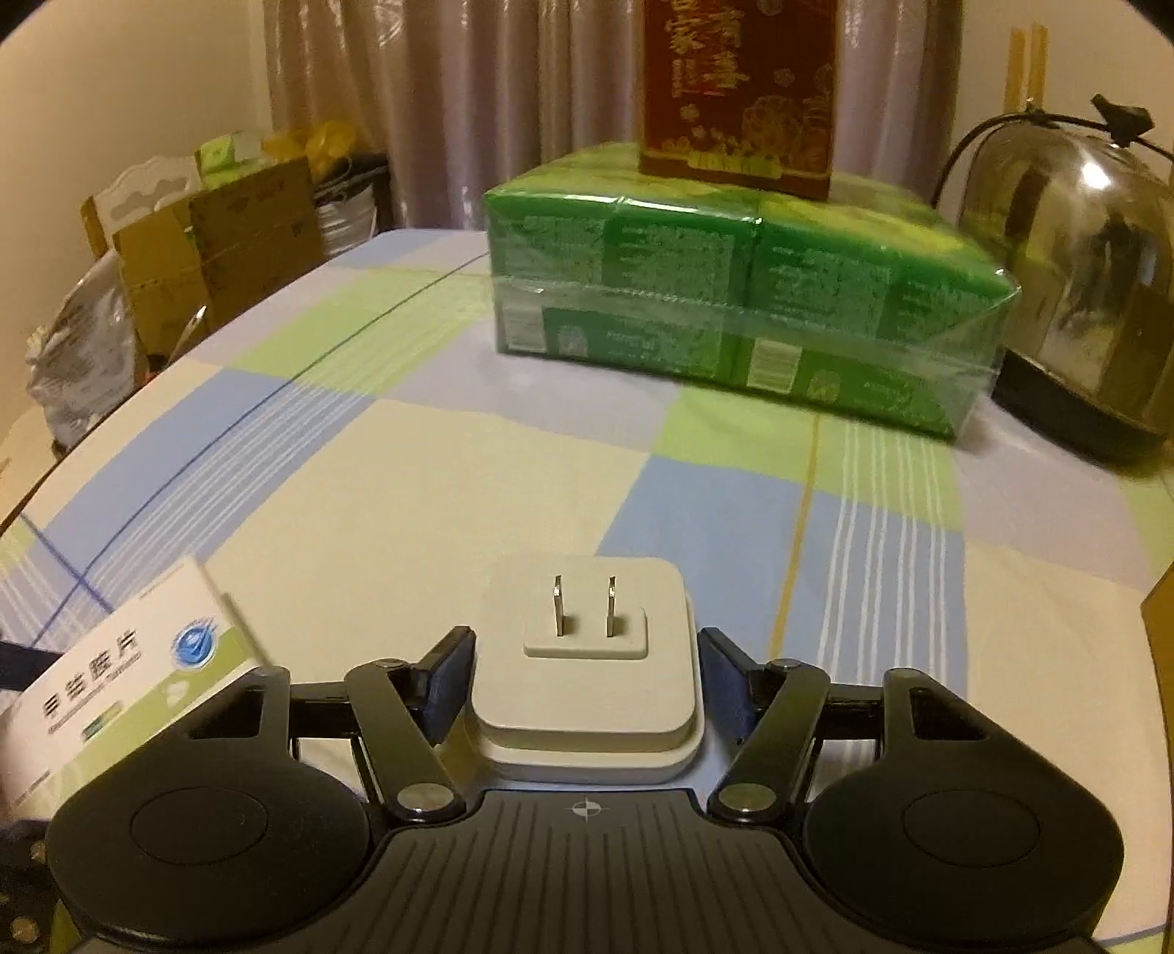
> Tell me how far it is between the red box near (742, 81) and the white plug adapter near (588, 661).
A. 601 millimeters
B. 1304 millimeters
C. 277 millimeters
C
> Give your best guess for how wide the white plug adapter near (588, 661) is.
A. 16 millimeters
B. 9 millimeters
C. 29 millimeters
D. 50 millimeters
D
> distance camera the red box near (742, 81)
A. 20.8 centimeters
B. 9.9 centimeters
A
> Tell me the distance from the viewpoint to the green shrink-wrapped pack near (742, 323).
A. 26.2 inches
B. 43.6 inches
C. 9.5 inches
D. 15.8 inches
C
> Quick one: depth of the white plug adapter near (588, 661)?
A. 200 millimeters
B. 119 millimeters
B
